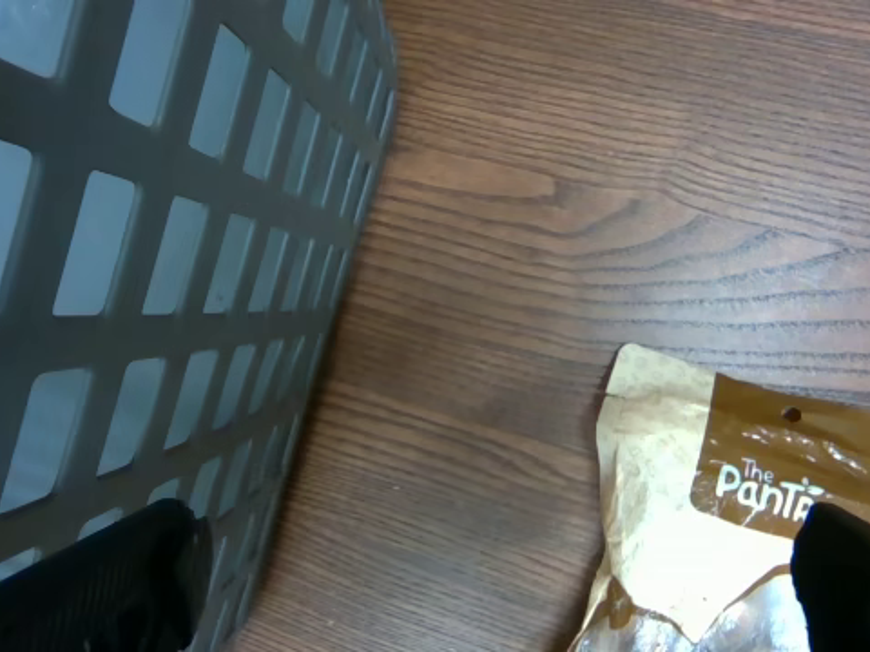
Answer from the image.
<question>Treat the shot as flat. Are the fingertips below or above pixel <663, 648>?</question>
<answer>above</answer>
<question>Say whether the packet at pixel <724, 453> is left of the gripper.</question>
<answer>no</answer>
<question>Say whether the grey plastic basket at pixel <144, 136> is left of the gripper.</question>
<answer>yes</answer>
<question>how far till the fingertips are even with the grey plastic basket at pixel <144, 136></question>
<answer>approximately 6.1 cm</answer>
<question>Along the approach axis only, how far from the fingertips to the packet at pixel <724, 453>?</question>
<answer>approximately 12.3 cm</answer>
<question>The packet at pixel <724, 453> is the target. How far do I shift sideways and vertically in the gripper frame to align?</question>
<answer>right: 10.0 cm / down: 8.0 cm</answer>
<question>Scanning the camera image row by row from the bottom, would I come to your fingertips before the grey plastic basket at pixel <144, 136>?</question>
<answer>yes</answer>
